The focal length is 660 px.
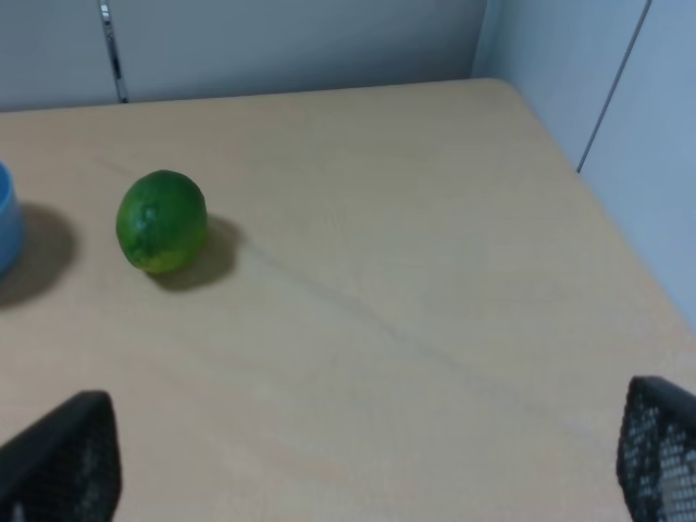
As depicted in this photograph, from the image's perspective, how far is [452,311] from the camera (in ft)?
1.650

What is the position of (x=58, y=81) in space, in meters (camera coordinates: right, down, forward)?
(-0.282, -0.175, 0.646)

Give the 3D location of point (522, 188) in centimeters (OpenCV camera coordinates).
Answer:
(15.8, -6.7, 60.8)

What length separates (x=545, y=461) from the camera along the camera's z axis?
1.396 feet

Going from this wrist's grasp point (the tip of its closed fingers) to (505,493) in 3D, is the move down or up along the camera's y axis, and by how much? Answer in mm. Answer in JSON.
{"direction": "down", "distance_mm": 112}

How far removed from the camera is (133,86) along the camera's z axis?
0.672m

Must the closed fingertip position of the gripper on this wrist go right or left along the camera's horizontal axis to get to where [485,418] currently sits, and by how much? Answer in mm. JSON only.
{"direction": "right", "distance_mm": 88}

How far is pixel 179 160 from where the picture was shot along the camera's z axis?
599 mm

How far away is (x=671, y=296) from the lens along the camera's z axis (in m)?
0.531

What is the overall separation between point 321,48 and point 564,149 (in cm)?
27.2

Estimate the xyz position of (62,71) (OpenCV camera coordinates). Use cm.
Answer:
(-27.5, -18.3, 64.1)

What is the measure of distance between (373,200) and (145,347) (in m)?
0.232

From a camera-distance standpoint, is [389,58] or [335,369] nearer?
[335,369]

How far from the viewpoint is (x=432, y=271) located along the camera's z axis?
530 millimetres

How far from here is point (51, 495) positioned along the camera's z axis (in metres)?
0.097

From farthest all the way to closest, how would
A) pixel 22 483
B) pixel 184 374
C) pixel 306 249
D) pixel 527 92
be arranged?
pixel 527 92
pixel 306 249
pixel 184 374
pixel 22 483

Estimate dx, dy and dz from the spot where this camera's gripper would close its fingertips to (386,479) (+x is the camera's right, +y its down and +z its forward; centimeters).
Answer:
(2.0, 10.4, 29.0)

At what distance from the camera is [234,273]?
51.2 cm

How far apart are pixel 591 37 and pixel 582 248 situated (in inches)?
7.37

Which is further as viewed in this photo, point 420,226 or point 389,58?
point 389,58

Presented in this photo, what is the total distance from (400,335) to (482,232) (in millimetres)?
136

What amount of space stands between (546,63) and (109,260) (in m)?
0.449

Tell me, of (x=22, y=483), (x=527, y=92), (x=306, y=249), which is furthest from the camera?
(x=527, y=92)

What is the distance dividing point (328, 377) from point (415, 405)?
6.2 centimetres

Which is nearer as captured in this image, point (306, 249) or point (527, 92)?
point (306, 249)

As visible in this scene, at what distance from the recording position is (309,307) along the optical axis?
49.6 centimetres

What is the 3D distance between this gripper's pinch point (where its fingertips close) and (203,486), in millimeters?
310
